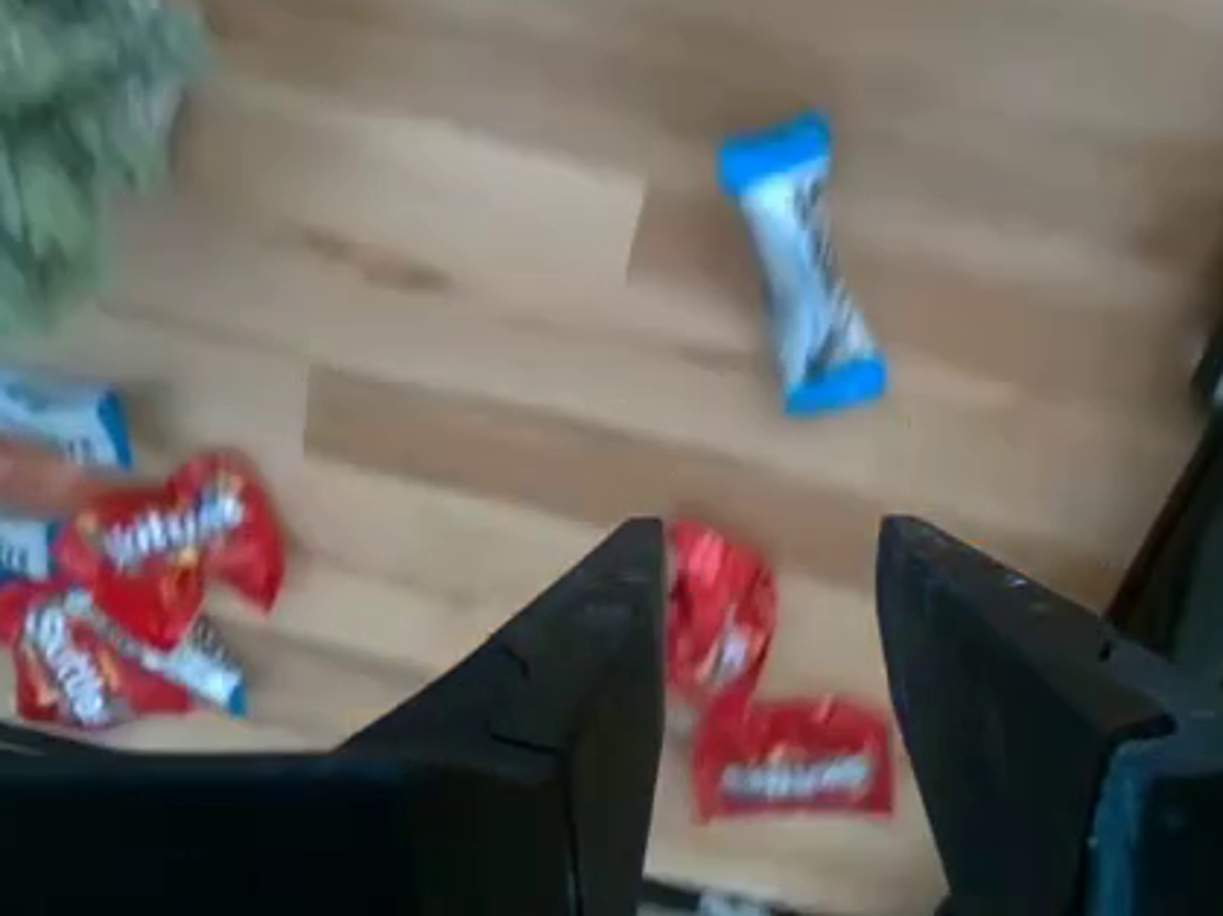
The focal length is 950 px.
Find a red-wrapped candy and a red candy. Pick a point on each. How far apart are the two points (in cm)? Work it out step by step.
Red-wrapped candy: at (719, 625), depth ≈ 34.4 cm
Red candy: at (182, 535), depth ≈ 34.8 cm
Gap across the image ≈ 20.1 cm
Depth gap = 34.8 - 34.4 = 0.4 cm
Distance = √(gap across the image² + depth gap²) = √(20.1² + 0.4²) = 20.1 cm
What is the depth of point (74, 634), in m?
0.377
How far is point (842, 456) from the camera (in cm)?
33.2
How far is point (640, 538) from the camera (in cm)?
9.7
